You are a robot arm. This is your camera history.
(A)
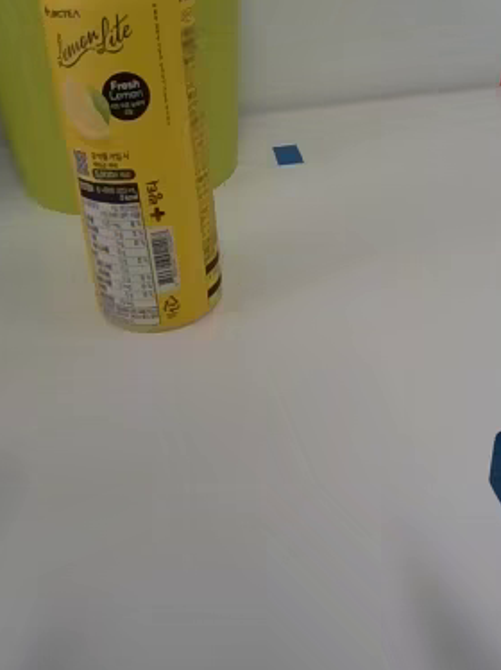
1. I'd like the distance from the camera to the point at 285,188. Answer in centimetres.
It's 46.8 cm away.
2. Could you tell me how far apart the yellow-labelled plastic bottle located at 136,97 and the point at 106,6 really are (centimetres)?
3.6 cm
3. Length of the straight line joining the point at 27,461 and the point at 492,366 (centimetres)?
Close to 19.6 cm.
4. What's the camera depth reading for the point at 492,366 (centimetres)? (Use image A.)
It's roughly 30.7 cm from the lens.
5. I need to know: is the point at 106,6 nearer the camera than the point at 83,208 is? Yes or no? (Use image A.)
Yes.
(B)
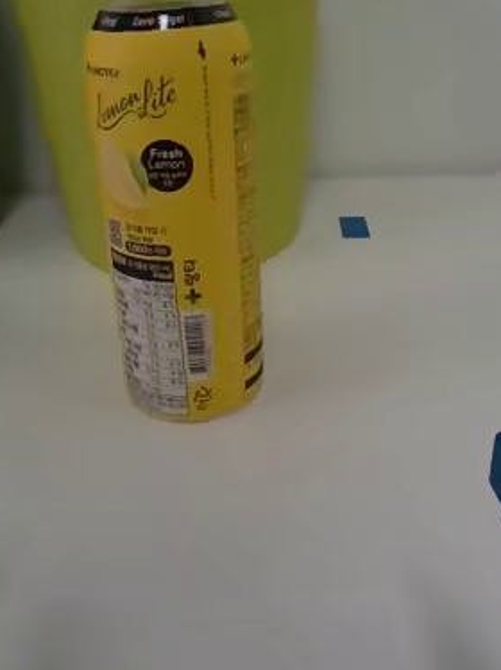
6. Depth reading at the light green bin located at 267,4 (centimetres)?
The depth is 35.1 cm.
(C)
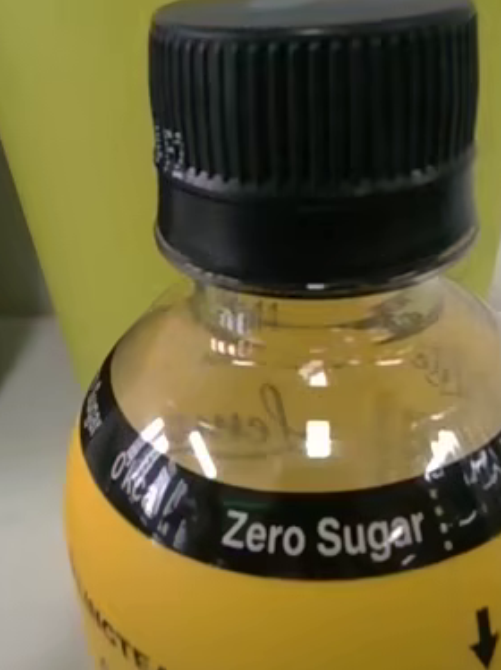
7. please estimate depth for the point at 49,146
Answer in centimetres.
18.8 cm from the camera.
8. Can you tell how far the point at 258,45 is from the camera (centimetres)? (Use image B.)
Looks like 36.0 cm.
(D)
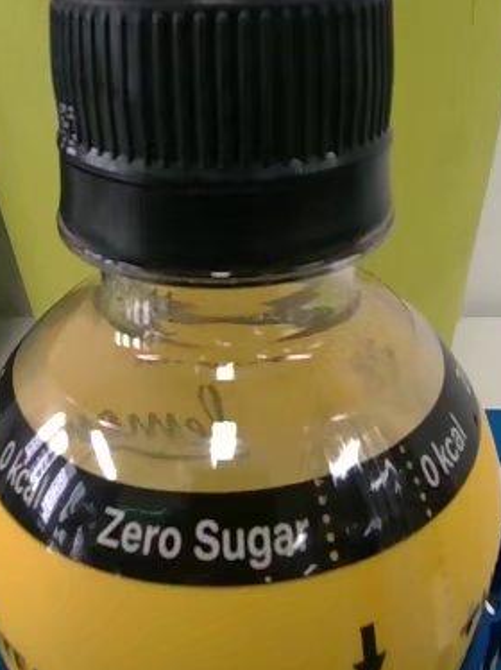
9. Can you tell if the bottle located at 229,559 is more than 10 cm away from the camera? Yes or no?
No.
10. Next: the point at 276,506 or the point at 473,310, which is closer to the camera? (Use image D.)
The point at 276,506 is closest.
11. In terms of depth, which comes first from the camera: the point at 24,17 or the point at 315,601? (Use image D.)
Closer: the point at 315,601
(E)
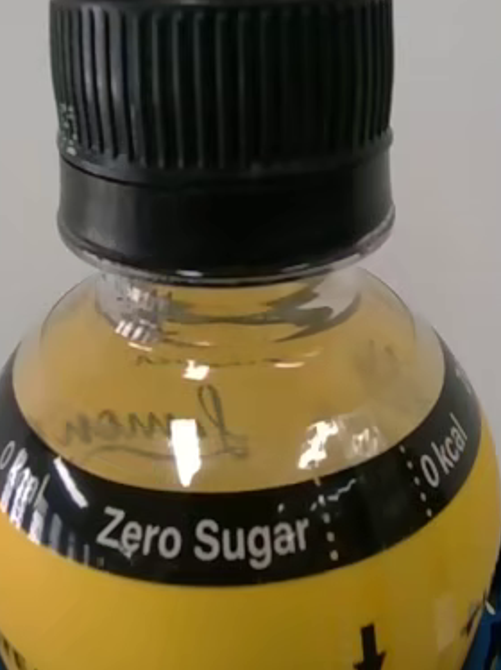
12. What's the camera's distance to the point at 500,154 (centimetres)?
It's 24.0 cm away.
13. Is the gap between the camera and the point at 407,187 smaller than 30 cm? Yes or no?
Yes.
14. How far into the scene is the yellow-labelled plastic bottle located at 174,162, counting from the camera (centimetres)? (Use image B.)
Somewhere near 24.3 cm.
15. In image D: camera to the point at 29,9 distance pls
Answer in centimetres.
About 15.5 cm from the camera.
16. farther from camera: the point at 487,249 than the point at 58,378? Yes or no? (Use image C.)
No.
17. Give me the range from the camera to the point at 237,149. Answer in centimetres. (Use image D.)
It's 6.8 cm away.
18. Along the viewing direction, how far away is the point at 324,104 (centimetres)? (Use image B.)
Somewhere near 54.1 cm.
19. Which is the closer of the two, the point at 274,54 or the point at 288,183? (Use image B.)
The point at 274,54, by the look of it.
